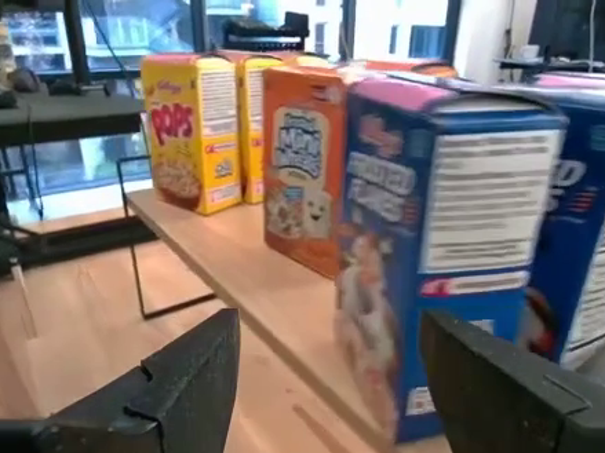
gripper lateral delta to the blue boxes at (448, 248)	right by 1.4 in
end effector approach distance the blue boxes	1.2 in
